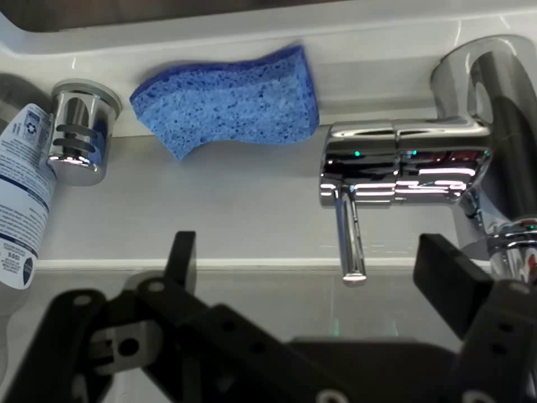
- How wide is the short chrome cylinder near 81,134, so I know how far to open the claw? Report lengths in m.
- 0.035 metres
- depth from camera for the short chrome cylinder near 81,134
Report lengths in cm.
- 25.9 centimetres
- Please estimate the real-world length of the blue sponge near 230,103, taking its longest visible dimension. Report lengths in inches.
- 4.3 inches
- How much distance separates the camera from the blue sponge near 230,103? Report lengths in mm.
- 255 millimetres
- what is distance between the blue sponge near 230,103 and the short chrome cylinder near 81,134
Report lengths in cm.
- 9.6 centimetres
